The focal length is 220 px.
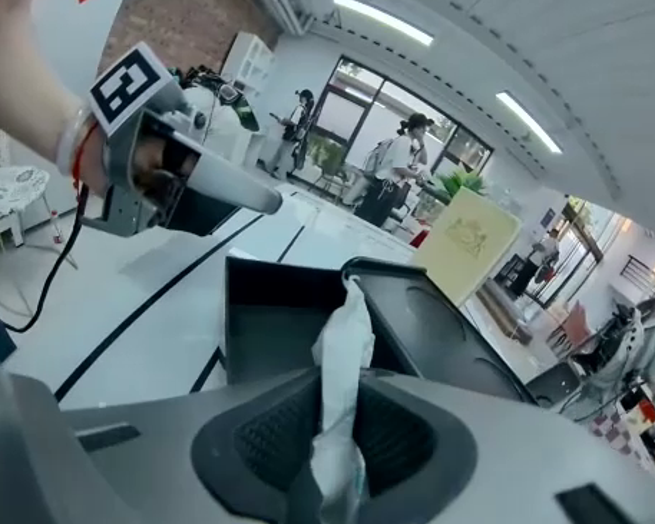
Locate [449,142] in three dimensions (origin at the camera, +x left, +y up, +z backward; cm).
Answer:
(-239.3, 236.9, -358.6)

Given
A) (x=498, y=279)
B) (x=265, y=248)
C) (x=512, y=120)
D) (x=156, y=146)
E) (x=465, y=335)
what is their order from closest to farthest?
1. (x=156, y=146)
2. (x=465, y=335)
3. (x=265, y=248)
4. (x=512, y=120)
5. (x=498, y=279)

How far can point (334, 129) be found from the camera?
3959mm

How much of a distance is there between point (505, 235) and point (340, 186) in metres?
4.051

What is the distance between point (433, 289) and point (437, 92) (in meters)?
4.598

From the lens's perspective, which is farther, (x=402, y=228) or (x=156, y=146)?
(x=402, y=228)

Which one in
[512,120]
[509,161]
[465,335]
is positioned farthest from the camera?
[509,161]

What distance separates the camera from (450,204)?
16.86 inches

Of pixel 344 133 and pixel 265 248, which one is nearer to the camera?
pixel 265 248

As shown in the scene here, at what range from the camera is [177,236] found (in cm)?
24.3

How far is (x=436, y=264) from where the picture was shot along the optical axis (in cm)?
43.9

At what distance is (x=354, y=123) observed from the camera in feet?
12.581

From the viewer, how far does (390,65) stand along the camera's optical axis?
3006mm

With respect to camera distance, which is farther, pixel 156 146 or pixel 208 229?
pixel 208 229

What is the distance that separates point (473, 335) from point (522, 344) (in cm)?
411.9

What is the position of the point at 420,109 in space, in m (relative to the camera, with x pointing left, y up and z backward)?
(-1.754, 2.912, -3.396)

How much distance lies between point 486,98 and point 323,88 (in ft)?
9.612

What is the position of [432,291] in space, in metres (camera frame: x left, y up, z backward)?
(-0.131, -0.037, -0.254)

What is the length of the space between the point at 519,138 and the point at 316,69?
4.088m

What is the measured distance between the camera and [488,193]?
3438 millimetres

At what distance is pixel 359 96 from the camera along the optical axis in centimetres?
355.6

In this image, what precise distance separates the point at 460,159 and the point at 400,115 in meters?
1.502

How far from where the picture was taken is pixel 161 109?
13.6 centimetres
